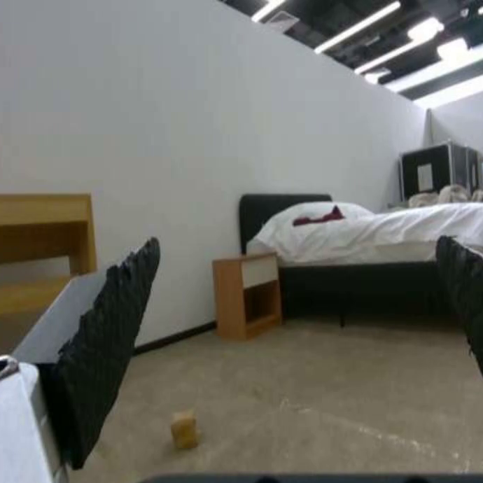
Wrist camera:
Edge to edge, the tan box seen at <184, 429> spans 0.09 meters.
The camera is separated from the nightstand seen at <248, 294> by 2.49 meters.
The distance from the camera to the tan box seen at <184, 429> comes out to 1.17 meters.
The nightstand seen at <248, 294> lies at a distance from the tan box seen at <184, 429> of about 1.35 meters.
